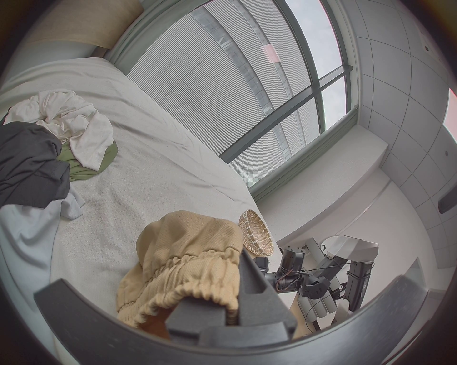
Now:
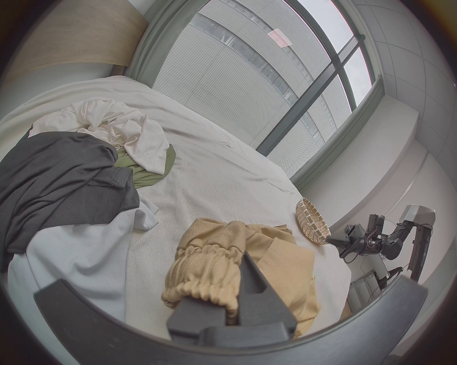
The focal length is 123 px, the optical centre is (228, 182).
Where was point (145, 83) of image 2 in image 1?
[121, 69]
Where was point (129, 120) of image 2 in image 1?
[78, 115]
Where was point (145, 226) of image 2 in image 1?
[70, 215]
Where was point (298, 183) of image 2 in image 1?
[257, 193]
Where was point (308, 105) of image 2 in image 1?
[279, 120]
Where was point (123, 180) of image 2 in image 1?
[59, 173]
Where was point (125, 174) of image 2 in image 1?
[63, 167]
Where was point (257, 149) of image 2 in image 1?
[220, 155]
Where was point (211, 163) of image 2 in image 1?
[154, 164]
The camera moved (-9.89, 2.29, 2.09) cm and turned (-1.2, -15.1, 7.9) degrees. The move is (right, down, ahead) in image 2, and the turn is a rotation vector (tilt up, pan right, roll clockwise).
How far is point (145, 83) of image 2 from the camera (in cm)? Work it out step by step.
Same point in image 1: (121, 69)
Lens distortion: too large to triangulate
Depth by eye ≈ 67.8 cm
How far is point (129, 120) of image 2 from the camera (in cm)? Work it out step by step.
Same point in image 1: (78, 115)
Lens distortion: too large to triangulate
Depth by eye ≈ 20.3 cm
